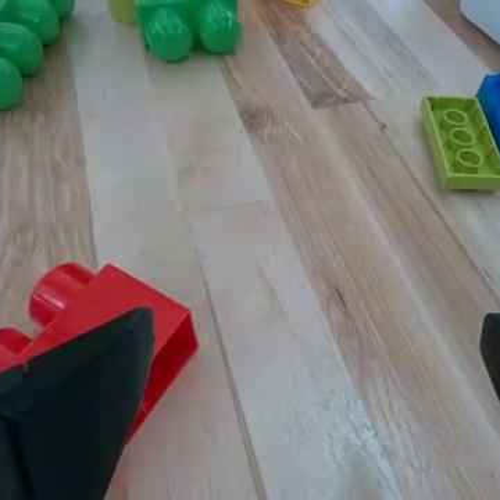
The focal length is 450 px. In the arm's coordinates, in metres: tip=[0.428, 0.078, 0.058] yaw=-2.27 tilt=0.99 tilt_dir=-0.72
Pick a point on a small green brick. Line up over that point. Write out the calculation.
Small green brick: pixel (470, 168)
Spot straight below the gripper: (300, 417)
Error right in the picture ≈ 0.091 m
Error up in the picture ≈ 0.122 m
Picture right, in the arm's axes = (cos(yaw), sin(yaw)) = (cos(-2.27), sin(-2.27)) = (-0.644, -0.765)
Picture up, in the arm's axes = (-sin(yaw), cos(yaw)) = (0.765, -0.644)
Move = error right × picture right + error up × picture up = 0.091 × (-0.644, -0.765) + 0.122 × (0.765, -0.644) = (0.035, -0.148) m
New position = tip + move = (0.428, 0.078) + (0.035, -0.148) = (0.463, -0.070) m
Distance to move = √(0.035² + (-0.148)²) = 0.152 m
Lined up before the move (within 0.02 m)? 0.152 ≥ 0.02, so no
